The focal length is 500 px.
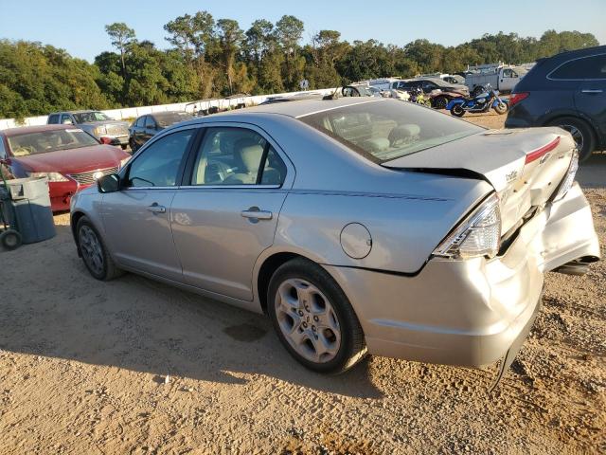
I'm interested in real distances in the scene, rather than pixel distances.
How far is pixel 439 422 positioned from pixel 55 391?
7.76 ft

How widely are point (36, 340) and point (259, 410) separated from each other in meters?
2.17

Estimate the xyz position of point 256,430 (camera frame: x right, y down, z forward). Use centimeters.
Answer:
(-25, 107, 261)

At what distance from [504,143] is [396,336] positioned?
1.27 meters

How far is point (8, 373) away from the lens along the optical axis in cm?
345

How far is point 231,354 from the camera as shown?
337cm

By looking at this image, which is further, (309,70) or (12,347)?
(309,70)

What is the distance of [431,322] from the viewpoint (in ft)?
7.86

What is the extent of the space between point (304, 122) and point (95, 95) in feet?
186

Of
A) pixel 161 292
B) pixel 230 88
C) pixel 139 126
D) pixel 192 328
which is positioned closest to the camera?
pixel 192 328

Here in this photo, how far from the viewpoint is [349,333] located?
269cm

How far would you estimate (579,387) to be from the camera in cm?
266

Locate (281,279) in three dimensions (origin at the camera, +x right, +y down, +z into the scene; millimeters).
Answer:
(-128, 309, 2969)

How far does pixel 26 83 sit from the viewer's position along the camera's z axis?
47188 millimetres

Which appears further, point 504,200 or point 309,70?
point 309,70

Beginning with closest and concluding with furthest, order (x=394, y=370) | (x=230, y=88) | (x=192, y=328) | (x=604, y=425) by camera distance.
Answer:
(x=604, y=425) < (x=394, y=370) < (x=192, y=328) < (x=230, y=88)

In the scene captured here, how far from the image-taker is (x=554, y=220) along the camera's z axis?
3.18m

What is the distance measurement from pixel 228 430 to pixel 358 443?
697mm

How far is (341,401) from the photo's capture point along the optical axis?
2.76m

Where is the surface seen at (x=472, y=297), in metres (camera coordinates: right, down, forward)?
(0.77, 0.32, 2.26)

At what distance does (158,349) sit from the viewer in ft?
11.7

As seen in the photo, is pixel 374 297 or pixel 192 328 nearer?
pixel 374 297

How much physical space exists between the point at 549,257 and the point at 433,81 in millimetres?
30849
